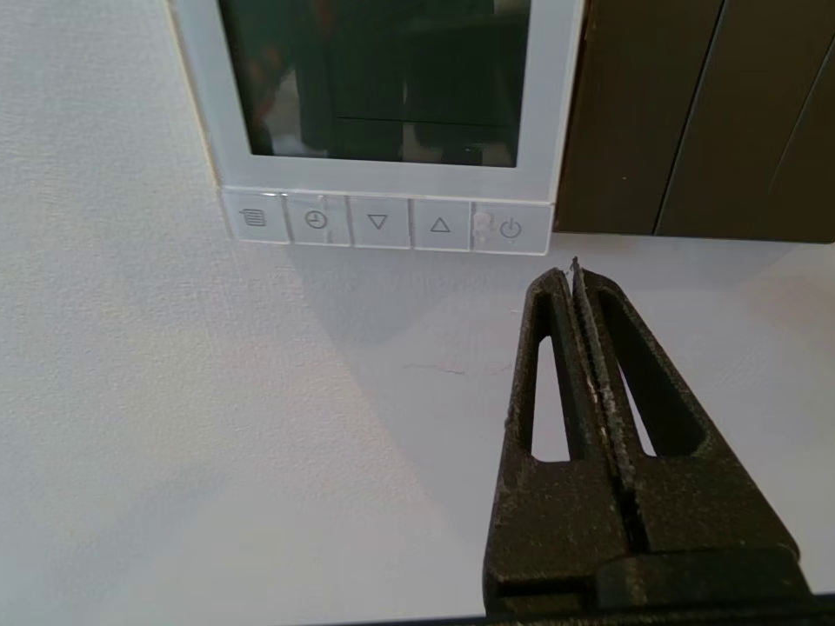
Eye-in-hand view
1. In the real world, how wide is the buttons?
15 millimeters
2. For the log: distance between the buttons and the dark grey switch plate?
85 millimeters
